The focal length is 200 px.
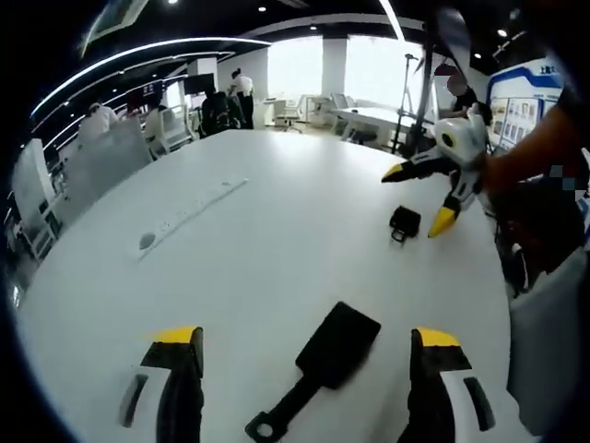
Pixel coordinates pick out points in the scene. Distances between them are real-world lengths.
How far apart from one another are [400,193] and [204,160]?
0.581 m

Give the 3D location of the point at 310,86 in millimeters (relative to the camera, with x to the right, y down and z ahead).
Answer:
(135, -3529, 3641)

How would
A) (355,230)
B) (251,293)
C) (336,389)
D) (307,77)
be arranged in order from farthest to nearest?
(307,77), (355,230), (251,293), (336,389)

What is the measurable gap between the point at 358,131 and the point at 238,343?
2.629 metres

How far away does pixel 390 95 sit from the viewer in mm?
3037

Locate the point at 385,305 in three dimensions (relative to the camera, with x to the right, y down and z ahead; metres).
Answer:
(0.095, 0.082, 0.204)

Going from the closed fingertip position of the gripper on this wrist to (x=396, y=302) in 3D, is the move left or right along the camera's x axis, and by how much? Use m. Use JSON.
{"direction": "right", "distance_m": 0.107}

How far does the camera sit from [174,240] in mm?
274

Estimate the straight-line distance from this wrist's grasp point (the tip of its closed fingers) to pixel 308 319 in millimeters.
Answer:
84

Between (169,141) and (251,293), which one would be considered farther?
(169,141)

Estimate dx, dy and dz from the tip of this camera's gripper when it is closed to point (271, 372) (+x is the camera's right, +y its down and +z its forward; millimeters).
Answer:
(-35, 71, 34)

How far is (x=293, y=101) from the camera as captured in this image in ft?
13.068

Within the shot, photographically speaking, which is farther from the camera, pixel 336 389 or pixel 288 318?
pixel 288 318

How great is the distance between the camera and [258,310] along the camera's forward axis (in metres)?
0.200

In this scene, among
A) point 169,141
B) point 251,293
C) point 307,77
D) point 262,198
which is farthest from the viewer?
point 307,77

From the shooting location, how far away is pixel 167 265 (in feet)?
0.775

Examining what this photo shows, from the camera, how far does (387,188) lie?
1.333ft

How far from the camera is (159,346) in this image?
6.4 centimetres

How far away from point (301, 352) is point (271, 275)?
0.108m

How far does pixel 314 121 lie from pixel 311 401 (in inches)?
183.11

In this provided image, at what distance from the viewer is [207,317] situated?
187 millimetres

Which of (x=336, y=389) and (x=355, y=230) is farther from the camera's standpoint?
(x=355, y=230)

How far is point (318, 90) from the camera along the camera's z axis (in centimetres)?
364.0

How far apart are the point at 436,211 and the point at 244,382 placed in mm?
444

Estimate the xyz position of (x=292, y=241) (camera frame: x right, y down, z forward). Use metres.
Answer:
(-0.017, 0.009, 0.279)

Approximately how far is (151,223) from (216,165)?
0.870 ft

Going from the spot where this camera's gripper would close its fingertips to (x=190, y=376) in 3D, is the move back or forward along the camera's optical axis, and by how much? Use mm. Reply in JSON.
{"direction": "back", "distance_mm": 61}
